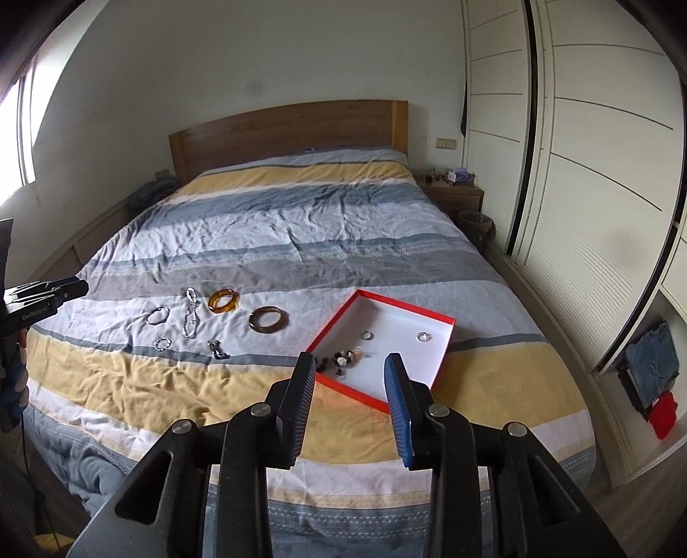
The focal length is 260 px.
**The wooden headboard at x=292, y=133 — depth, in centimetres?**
160.9 cm

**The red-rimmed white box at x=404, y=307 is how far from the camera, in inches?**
19.7 in

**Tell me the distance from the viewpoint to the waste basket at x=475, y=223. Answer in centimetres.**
155.2 cm

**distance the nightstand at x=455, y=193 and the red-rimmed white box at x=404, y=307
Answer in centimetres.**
146.1 cm

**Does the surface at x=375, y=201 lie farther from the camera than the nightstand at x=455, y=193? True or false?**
false

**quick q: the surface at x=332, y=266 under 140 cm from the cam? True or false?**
true

